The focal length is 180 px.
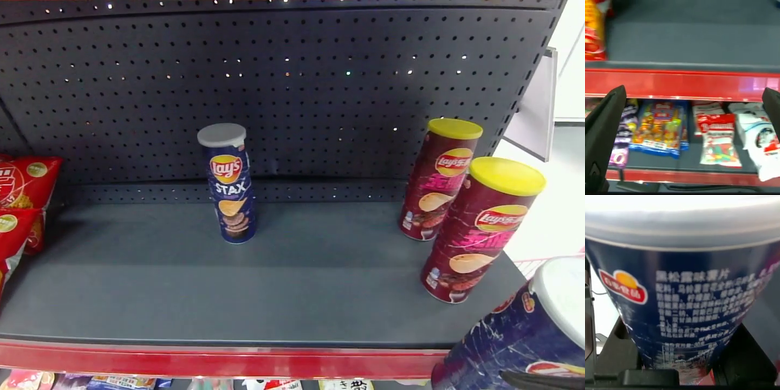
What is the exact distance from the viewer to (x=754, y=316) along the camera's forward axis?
32.3 centimetres

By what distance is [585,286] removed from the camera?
46.6 cm

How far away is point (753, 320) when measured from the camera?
31.6cm

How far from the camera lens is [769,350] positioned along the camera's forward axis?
0.934ft
